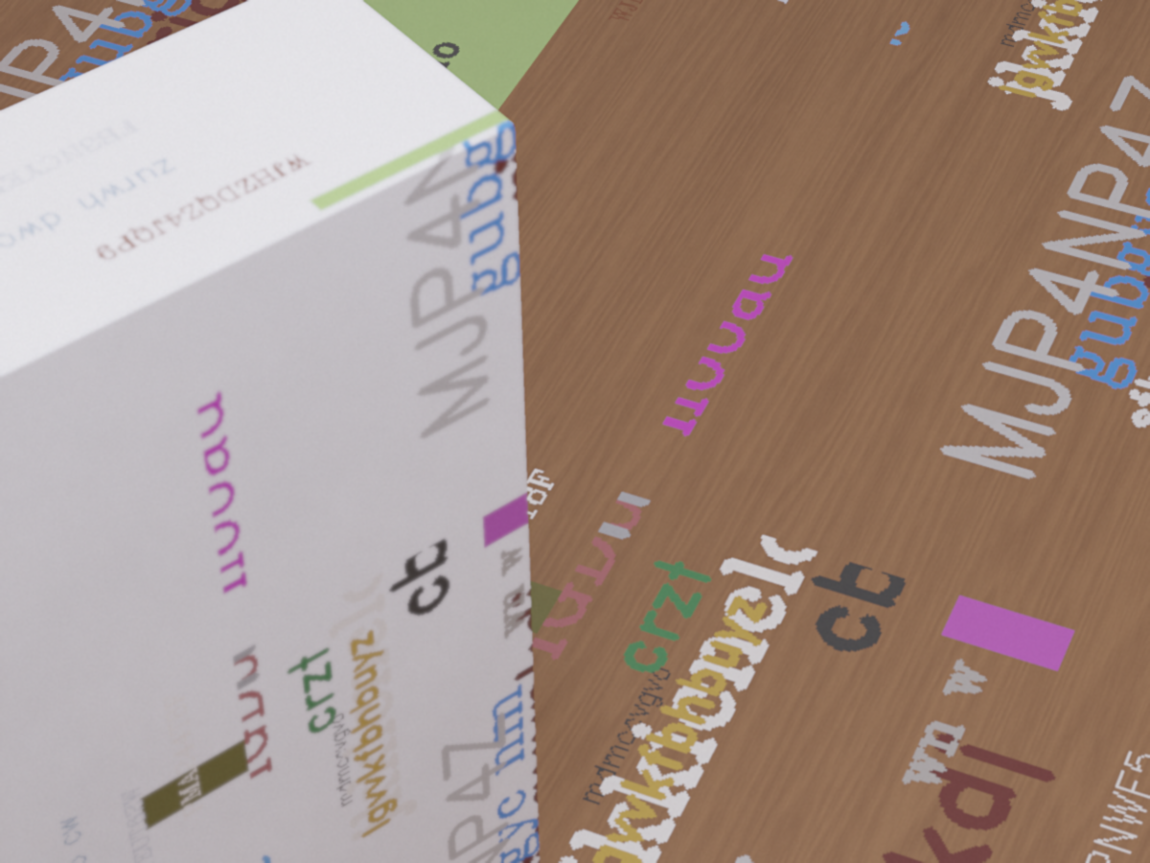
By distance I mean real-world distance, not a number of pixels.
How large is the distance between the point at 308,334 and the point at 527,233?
16.82 inches

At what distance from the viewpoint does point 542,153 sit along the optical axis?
91.9cm

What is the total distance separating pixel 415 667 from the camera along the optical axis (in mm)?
541

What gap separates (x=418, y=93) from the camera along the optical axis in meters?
0.48

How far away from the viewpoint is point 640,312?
865 mm

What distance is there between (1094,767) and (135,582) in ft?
1.12

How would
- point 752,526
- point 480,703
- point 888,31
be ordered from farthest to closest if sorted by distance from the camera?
point 888,31 > point 752,526 > point 480,703

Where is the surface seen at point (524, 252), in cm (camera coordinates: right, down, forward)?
(-1.5, -5.5, 88.5)

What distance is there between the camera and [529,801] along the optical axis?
1.947 feet

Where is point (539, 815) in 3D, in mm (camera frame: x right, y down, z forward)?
(-9, 97, 731)

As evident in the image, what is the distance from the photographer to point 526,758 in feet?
1.91

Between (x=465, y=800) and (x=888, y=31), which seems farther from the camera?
(x=888, y=31)

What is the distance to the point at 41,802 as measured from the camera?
49.3 cm

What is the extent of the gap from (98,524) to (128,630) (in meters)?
0.03

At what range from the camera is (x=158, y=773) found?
509 millimetres

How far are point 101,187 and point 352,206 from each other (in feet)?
0.13

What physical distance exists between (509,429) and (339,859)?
0.10 m

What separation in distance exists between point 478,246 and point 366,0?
0.51 meters

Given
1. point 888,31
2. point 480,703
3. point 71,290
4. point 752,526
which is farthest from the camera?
point 888,31

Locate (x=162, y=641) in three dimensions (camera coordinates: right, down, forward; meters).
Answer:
(-0.070, 0.036, 0.489)

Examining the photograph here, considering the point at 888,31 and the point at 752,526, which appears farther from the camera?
the point at 888,31

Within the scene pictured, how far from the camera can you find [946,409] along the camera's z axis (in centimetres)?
83.4

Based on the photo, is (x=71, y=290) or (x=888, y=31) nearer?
(x=71, y=290)
